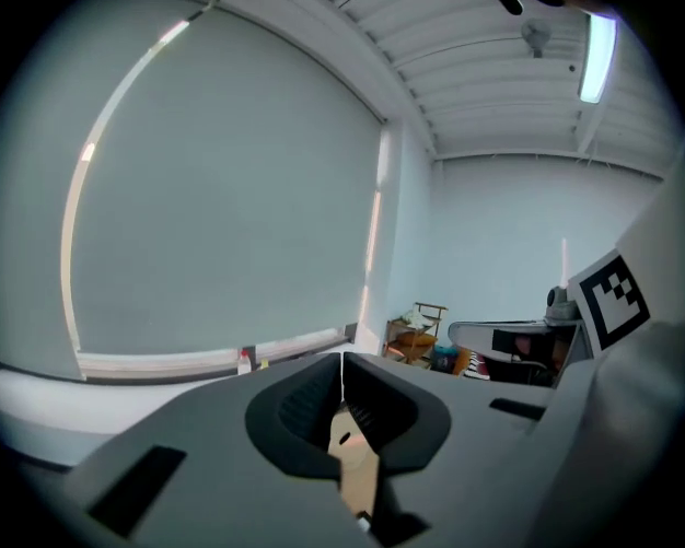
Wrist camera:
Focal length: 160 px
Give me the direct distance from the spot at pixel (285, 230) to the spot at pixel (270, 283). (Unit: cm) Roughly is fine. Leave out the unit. 32
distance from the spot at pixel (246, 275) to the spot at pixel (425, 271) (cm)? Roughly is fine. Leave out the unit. 214
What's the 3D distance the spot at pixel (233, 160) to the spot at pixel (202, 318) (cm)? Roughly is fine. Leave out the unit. 80
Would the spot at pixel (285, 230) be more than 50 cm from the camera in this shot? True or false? true
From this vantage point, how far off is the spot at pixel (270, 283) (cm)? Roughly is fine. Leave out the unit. 90
